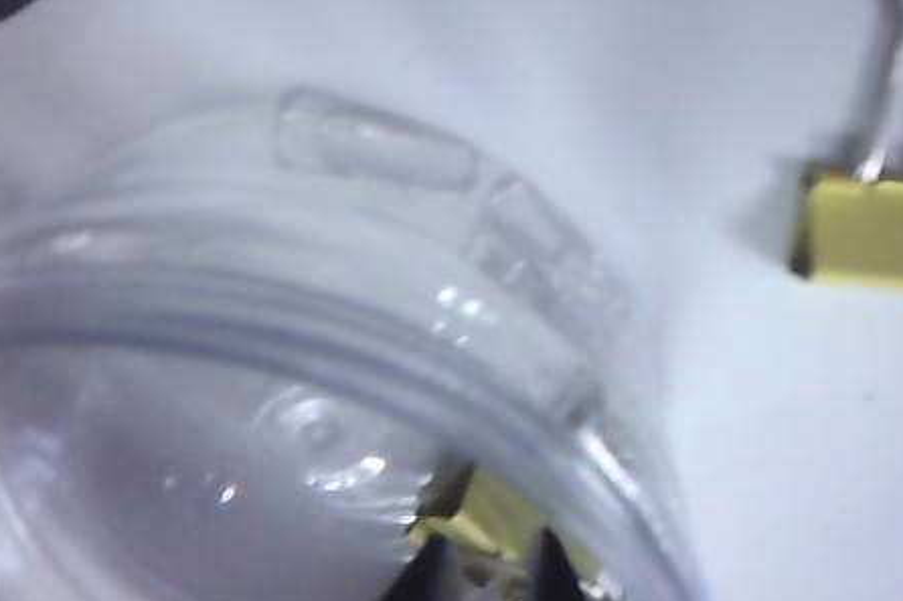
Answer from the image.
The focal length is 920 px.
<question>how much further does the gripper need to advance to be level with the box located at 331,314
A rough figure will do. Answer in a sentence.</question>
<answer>The remaining forward travel before the fingers are even with the box located at 331,314 is 4 cm.</answer>
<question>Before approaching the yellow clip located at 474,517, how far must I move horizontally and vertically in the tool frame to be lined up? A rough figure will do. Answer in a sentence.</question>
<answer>In the gripper frame, pointing the fingers straight at the yellow clip located at 474,517 calls for a shift of 1 cm left and 3 cm down.</answer>
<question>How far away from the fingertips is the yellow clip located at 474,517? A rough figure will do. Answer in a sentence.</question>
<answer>Right now, the yellow clip located at 474,517 is 4 cm from the gripper tips.</answer>
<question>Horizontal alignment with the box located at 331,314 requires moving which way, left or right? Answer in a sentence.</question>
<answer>The box located at 331,314 lies to the gripper's left.</answer>
